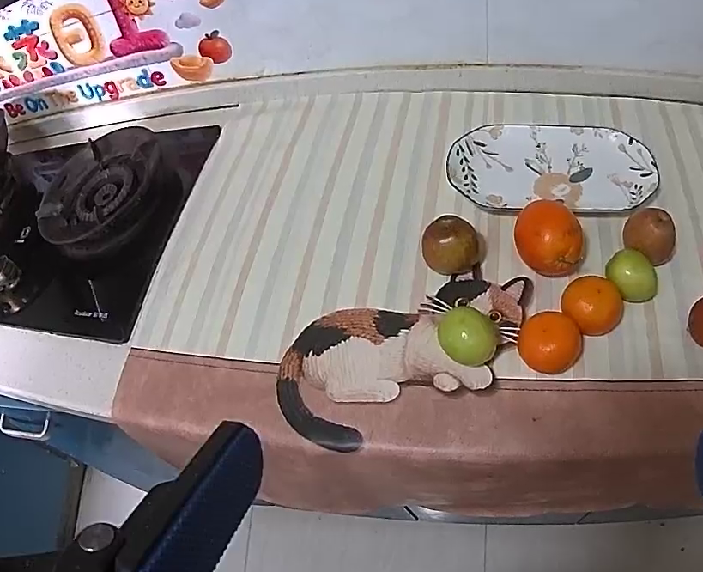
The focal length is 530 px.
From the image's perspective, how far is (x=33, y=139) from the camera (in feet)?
3.399

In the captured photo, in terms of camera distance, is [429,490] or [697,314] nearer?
[697,314]

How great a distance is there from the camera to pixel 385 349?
560mm

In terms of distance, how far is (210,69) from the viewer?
84.5cm

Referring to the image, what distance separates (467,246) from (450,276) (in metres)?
0.048

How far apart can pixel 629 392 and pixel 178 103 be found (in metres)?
0.864

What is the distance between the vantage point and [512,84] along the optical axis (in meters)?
0.743

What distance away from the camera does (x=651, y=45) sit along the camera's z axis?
0.627 m

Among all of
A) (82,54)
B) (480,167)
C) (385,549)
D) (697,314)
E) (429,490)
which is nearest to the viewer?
(697,314)

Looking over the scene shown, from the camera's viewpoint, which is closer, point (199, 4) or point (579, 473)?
point (579, 473)

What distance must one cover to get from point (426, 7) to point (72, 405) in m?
0.727

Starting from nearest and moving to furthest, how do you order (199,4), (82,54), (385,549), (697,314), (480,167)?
(697,314) → (480,167) → (199,4) → (82,54) → (385,549)

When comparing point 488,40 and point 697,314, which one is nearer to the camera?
point 697,314

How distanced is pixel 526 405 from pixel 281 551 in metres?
0.953

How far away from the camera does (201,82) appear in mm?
871

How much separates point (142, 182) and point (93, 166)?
0.491 feet

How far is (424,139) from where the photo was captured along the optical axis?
0.730 m

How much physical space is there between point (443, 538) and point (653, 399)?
82.4 centimetres

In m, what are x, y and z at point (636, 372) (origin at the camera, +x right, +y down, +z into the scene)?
(0.287, 0.092, 0.477)

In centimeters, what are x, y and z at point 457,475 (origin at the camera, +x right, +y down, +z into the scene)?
(10.1, 19.4, 50.6)

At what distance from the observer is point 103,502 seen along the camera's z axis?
1366mm

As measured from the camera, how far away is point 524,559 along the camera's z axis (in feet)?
3.443

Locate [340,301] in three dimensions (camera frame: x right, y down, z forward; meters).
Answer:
(-0.013, 0.018, 0.608)
